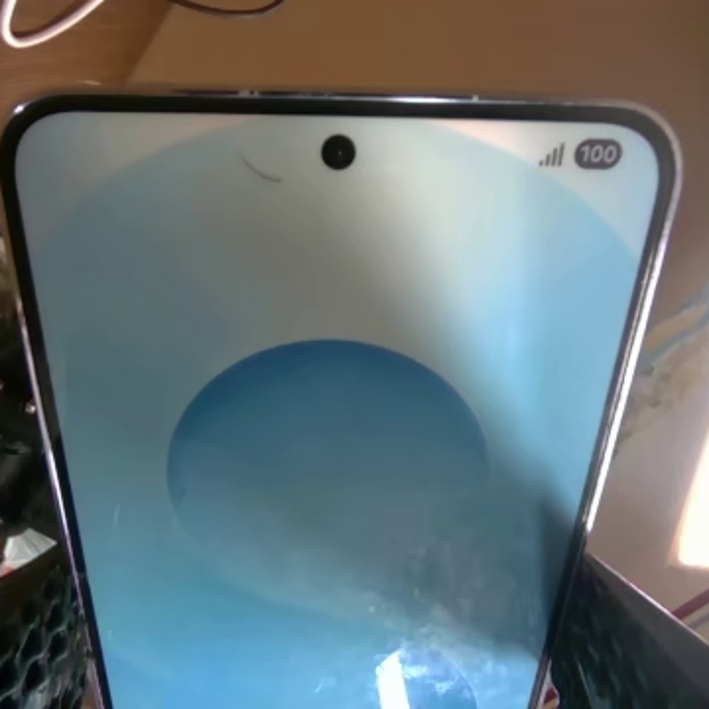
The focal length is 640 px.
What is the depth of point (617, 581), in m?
0.079
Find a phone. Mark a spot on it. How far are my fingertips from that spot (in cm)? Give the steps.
Where the fingertips would meet: pixel (315, 582), depth ~ 9.5 cm
Phone: pixel (335, 274), depth ~ 7.2 cm
Forward = object depth - fingertip depth = 7.2 - 9.5 = -2.3 cm
Right of the fingertips ~ 0.2 cm
Down from the fingertips ~ -4.3 cm
Total distance = sqrt(forward**2 + right**2 + down**2) = sqrt((-2.3)**2 + 0.2**2 + (-4.3)**2) = 4.9 cm
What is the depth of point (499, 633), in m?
0.091
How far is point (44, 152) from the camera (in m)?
0.066
